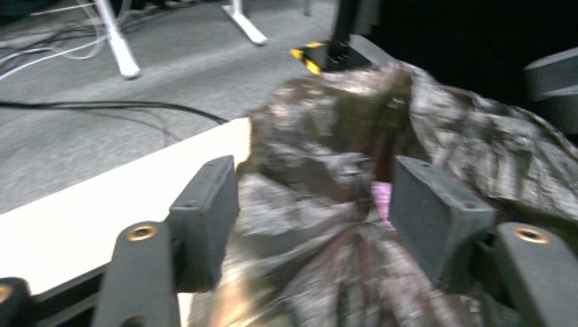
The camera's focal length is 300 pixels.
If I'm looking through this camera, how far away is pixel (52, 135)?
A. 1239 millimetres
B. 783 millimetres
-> A
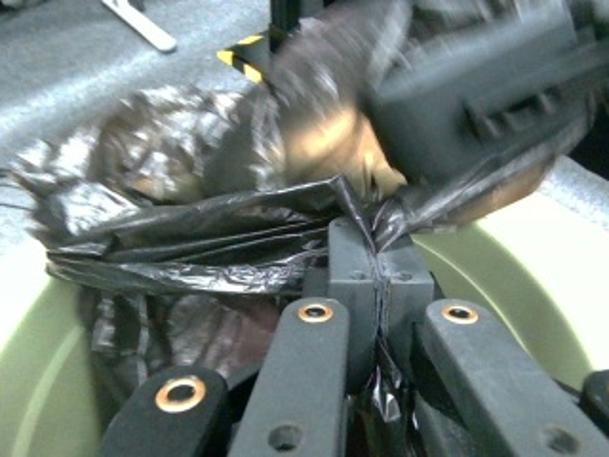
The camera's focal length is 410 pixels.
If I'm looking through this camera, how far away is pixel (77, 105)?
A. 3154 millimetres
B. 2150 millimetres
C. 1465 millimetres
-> C
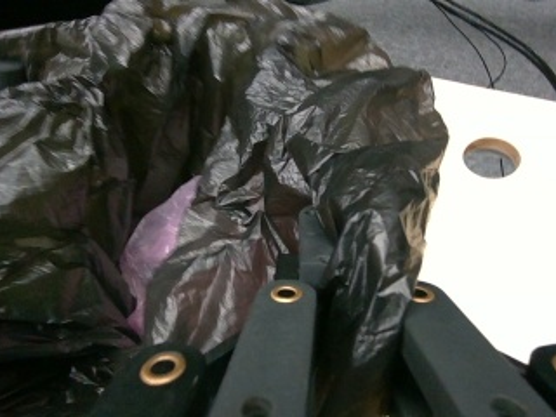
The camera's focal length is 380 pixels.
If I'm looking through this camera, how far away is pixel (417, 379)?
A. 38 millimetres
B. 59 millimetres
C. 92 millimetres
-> B
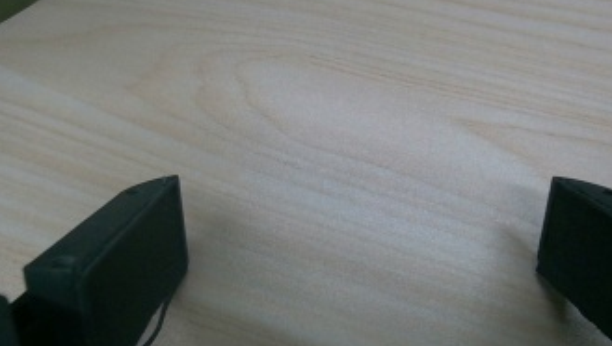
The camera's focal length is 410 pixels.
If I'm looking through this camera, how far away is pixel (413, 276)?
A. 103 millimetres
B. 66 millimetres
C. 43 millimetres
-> A
